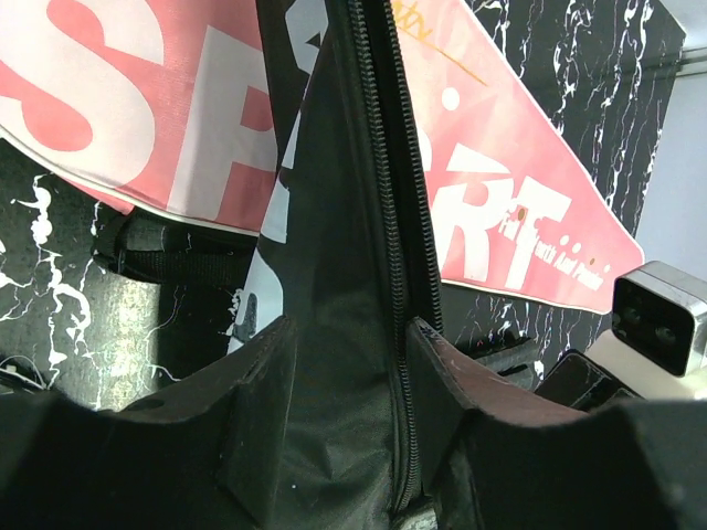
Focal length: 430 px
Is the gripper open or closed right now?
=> The gripper is open, with a gap between its two fingers.
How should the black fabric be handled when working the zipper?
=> Hold it taut, keep it clear of teeth
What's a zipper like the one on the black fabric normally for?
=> Opening and closing a bag or garment
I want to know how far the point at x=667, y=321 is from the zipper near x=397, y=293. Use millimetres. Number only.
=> 137
